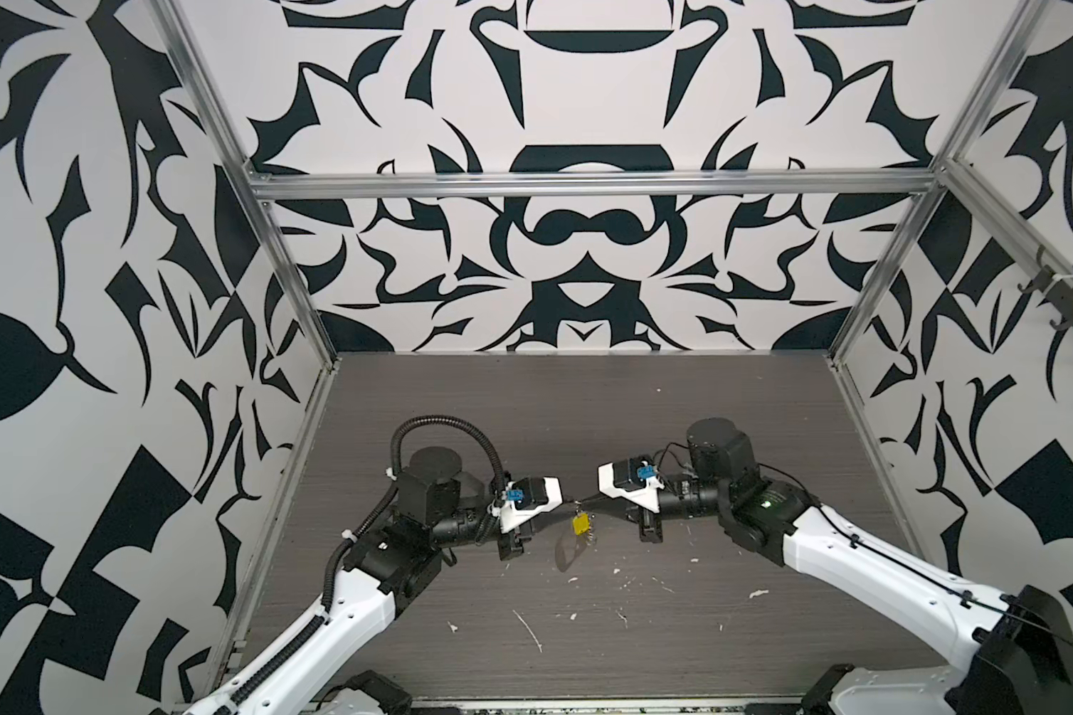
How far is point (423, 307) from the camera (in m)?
1.169
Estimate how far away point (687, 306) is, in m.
1.189
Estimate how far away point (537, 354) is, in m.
1.260
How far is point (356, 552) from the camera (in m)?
0.562
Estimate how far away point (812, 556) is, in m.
0.544
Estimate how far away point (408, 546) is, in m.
0.576
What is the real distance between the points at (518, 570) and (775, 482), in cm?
47.1
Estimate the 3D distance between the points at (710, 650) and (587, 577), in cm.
22.0
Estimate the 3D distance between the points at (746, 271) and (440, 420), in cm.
84.2
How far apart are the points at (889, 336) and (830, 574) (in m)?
0.761
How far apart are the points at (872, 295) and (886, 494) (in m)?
0.409
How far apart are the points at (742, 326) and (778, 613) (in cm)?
63.1
